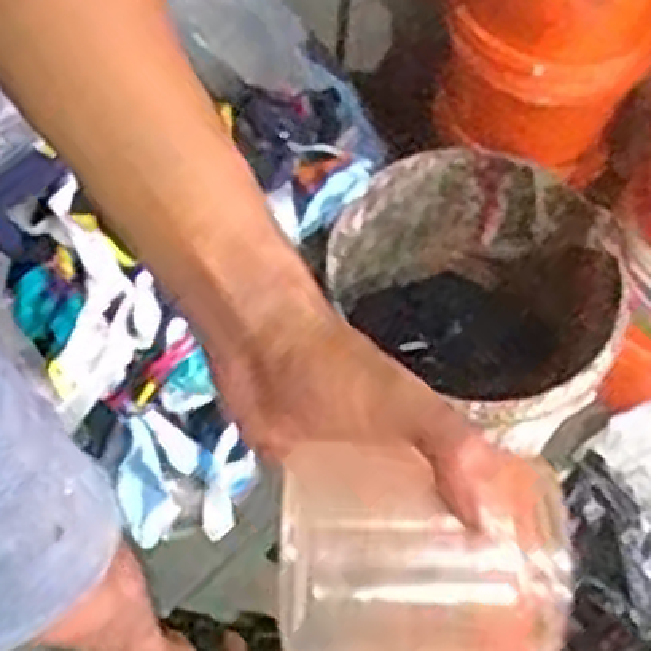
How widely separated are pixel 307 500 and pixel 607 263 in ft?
2.719

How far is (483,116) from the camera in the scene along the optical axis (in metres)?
1.268

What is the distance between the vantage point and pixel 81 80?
18.27 inches

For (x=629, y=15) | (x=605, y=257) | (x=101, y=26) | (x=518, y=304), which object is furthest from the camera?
(x=518, y=304)

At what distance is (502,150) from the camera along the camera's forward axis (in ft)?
4.209

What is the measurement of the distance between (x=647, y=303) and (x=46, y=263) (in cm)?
64.4

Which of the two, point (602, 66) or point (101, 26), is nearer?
point (101, 26)

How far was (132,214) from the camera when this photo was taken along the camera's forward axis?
0.478 metres

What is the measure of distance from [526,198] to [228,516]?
1.520 ft

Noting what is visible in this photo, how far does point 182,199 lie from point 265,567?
3.146ft

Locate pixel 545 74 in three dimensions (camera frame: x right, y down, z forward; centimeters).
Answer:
(21.2, -24.2, 114.1)

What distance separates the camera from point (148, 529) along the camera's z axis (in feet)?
4.119

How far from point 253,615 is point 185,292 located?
943 millimetres

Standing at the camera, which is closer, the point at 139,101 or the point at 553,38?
the point at 139,101

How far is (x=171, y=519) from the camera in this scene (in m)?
1.268

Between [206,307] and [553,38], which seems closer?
[206,307]

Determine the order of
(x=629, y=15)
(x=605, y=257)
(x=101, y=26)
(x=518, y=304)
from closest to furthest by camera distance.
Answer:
(x=101, y=26) → (x=629, y=15) → (x=605, y=257) → (x=518, y=304)

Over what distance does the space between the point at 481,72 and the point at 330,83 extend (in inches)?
7.77

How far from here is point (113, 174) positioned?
475 mm

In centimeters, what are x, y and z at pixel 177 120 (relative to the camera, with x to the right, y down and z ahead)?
(-5.8, -8.1, 46.8)

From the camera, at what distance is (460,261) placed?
145.9cm

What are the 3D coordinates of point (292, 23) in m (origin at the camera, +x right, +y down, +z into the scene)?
(-0.039, -0.355, 1.387)

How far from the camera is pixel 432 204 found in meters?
1.334
